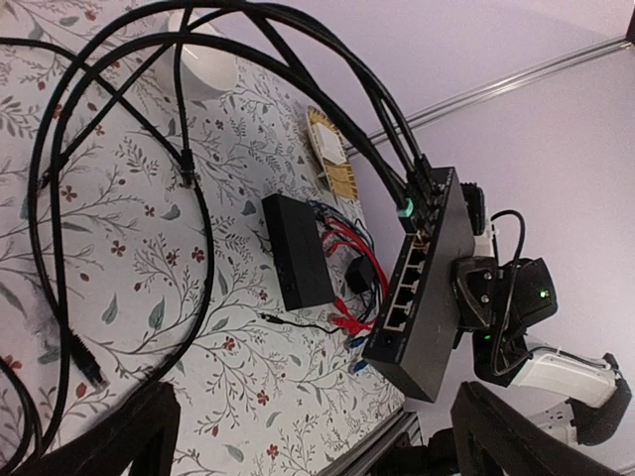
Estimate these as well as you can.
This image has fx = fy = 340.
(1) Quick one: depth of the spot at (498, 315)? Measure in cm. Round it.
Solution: roughly 28cm
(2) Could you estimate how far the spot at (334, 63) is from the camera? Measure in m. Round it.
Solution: roughly 0.66m
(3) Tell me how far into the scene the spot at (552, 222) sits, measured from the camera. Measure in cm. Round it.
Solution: roughly 67cm
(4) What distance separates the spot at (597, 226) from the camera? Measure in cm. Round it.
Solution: roughly 61cm
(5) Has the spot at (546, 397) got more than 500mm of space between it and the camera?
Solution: yes
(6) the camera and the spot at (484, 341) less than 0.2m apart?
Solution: no
